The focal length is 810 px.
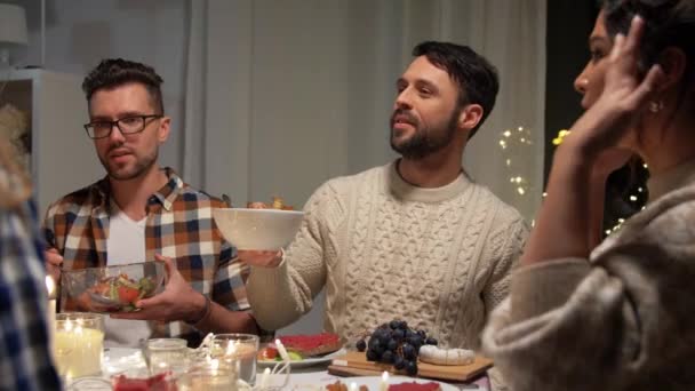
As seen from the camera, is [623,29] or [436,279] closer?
[623,29]

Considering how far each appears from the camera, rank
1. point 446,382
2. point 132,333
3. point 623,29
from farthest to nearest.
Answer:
point 132,333
point 446,382
point 623,29

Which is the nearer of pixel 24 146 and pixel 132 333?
pixel 132 333

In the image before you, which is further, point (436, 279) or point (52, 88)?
point (52, 88)

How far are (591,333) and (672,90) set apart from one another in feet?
1.26

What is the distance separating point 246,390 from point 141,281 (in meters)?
0.64

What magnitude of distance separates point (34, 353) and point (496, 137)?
2.85 meters

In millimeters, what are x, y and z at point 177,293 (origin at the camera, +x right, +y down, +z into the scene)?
(-465, 268, 2219)

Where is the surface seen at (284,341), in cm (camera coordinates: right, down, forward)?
(-14, 33, 183)

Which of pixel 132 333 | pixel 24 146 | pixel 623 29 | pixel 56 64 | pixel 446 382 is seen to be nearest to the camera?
pixel 623 29

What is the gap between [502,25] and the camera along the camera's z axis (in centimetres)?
319

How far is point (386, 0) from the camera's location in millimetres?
3484

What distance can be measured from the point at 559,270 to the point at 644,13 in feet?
1.28

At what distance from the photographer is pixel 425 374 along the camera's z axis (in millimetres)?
1659

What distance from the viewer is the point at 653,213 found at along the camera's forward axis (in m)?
1.09

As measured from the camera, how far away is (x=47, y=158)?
325 cm

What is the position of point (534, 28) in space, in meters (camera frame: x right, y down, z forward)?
(0.75, -0.67, 3.23)

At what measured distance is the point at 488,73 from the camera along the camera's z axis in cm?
272

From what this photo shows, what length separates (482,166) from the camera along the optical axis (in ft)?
10.6

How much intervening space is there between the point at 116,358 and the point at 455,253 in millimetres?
1112

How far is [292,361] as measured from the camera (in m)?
1.72

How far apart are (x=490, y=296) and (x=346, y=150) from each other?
1293 mm

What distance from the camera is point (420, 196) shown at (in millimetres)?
2594
